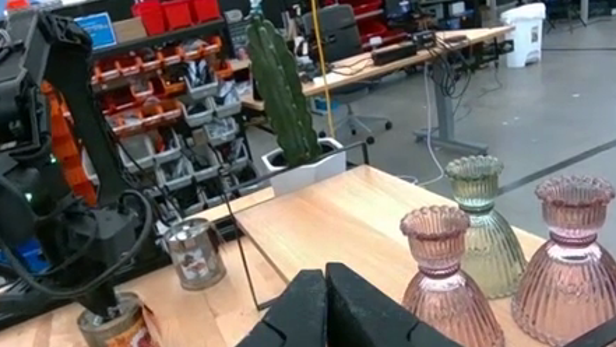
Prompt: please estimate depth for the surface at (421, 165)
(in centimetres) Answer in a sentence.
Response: The camera's distance to the surface at (421, 165) comes out to 295.1 cm.

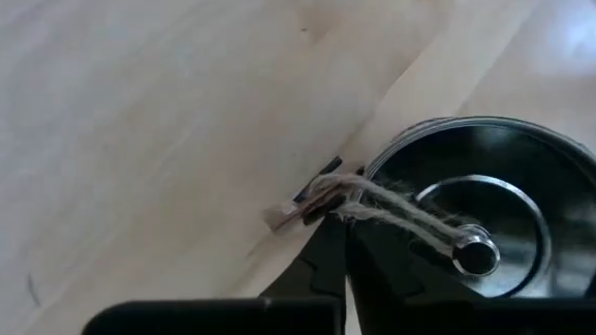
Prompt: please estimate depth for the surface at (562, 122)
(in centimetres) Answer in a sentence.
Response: The camera's distance to the surface at (562, 122) comes out to 27.0 cm.

